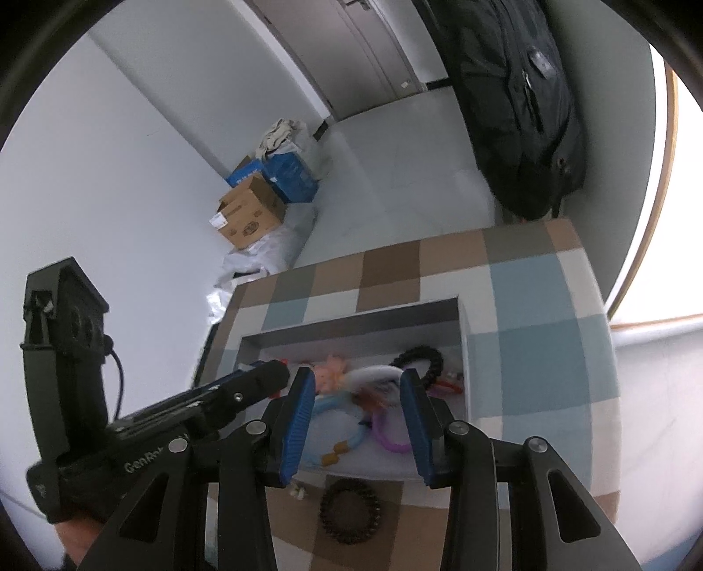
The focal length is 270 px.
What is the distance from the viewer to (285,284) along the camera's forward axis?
0.33 meters

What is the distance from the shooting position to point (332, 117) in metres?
2.03

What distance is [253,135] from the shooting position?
1326 millimetres

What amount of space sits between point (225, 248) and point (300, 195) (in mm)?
456

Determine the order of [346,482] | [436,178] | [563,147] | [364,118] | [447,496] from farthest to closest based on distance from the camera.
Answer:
[364,118]
[436,178]
[563,147]
[346,482]
[447,496]

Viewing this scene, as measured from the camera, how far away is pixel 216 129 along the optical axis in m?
1.09

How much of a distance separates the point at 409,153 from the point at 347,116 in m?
1.30

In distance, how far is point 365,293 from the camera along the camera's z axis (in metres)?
0.26

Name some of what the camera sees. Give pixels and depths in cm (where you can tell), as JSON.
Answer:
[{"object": "purple ring", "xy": [390, 440]}, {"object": "white round badge", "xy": [374, 378], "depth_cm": 19.1}]

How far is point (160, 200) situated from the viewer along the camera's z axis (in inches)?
32.97

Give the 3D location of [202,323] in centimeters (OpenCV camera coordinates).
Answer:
(-66.5, 7.6, 101.8)

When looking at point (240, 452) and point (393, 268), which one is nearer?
point (240, 452)

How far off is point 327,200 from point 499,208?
0.82 meters

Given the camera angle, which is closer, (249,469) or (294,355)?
(249,469)

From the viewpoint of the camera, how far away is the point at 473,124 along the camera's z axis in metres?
0.32

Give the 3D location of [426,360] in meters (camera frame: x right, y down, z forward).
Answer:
(0.049, 0.040, 0.189)

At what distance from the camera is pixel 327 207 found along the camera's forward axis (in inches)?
48.49

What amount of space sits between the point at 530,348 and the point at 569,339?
31 millimetres
